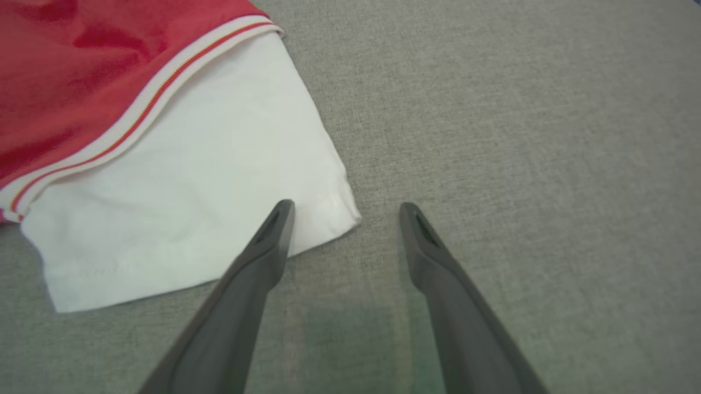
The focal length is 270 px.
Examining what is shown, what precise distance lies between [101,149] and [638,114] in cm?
25.3

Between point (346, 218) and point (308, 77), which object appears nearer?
point (346, 218)

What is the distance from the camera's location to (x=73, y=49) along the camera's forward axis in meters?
0.12

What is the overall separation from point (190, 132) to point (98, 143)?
44mm

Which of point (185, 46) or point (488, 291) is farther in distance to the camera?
point (185, 46)

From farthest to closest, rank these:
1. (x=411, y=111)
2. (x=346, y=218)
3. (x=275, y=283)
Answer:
(x=411, y=111) > (x=346, y=218) > (x=275, y=283)

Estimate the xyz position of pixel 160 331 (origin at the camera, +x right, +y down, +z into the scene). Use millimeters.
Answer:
(-71, 52, 98)

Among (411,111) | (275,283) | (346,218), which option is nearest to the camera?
(275,283)

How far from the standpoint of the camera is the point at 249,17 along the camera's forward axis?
0.473 feet

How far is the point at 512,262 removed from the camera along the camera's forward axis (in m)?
0.10

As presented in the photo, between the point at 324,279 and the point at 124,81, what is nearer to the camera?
the point at 324,279

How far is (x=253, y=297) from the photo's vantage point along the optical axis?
70mm

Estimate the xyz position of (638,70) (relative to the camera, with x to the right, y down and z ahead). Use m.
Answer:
(0.152, -0.065, 0.132)

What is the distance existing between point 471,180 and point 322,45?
0.11 metres

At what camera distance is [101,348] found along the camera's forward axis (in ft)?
0.32

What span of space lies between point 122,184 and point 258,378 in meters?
0.10

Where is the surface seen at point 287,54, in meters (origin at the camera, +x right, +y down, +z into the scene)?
(-0.033, -0.074, 0.143)

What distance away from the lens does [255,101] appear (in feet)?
0.43

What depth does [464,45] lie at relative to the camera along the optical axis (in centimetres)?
14.3

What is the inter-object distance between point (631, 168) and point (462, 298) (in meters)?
0.11

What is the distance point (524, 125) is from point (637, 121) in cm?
5.6

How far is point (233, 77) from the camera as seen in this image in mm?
136

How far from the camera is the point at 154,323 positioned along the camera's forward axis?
99 mm
